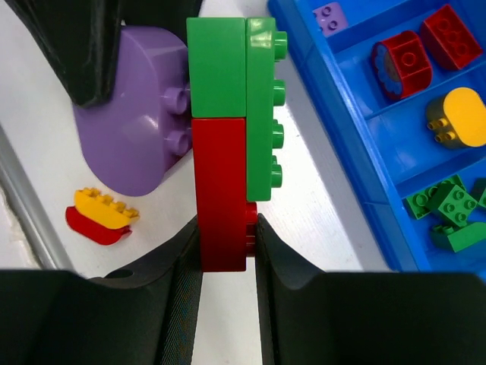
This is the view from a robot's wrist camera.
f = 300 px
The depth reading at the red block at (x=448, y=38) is 12.2 in.
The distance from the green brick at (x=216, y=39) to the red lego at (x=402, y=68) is 10.4 in.
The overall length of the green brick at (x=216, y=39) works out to 1.2 in.
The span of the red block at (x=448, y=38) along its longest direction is 2.5 in.
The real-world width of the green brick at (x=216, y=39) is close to 0.7 in.
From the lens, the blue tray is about 12.9 in away.
